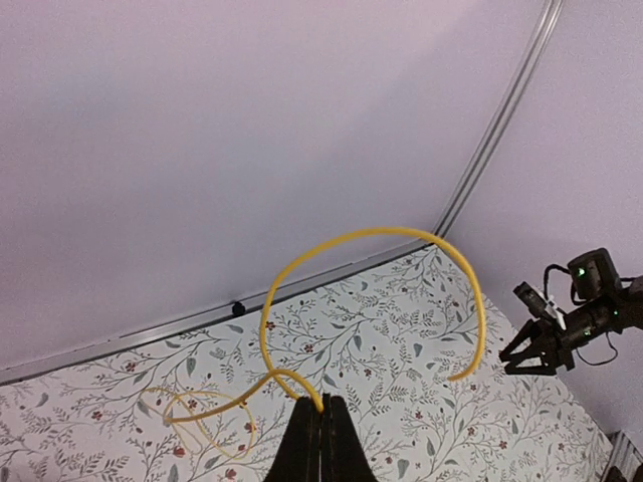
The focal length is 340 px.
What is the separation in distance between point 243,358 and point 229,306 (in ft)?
0.35

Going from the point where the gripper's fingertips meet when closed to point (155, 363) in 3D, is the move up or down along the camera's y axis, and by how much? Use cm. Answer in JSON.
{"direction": "down", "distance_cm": 13.8}

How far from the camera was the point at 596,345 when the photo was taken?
56.7 centimetres

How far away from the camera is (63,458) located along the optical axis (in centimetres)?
30.0

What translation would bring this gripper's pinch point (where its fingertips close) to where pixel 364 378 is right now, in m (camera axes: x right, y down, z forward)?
(0.075, 0.181, 0.433)

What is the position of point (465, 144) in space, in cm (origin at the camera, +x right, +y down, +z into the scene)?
(31.6, -19.8, 67.0)

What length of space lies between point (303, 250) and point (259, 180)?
20.0 centimetres

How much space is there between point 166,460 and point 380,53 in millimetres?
598

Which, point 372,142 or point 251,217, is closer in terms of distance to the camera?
point 251,217

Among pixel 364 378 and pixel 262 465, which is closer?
pixel 262 465

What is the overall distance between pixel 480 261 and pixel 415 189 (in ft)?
0.99

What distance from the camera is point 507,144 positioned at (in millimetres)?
681

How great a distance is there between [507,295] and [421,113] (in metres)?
0.52

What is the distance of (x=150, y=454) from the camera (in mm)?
351

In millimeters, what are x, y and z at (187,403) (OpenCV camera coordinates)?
(-185, 236, 422)

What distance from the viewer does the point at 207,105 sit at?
32.2 centimetres

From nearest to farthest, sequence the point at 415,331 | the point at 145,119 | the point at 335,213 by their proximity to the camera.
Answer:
the point at 145,119, the point at 335,213, the point at 415,331

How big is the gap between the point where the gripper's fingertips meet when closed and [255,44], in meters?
0.33

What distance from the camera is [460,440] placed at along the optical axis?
0.47m

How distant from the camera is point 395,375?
542 mm

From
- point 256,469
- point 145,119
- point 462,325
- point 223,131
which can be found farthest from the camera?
point 462,325

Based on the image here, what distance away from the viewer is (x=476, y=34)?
454mm

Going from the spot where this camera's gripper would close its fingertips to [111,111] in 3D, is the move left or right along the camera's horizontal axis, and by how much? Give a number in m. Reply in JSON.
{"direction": "left", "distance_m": 0.193}

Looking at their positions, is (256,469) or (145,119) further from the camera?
(256,469)

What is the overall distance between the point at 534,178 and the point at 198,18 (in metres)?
0.71

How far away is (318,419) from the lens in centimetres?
8.3

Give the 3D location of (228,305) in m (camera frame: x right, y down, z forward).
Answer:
(-0.156, 0.121, 0.575)
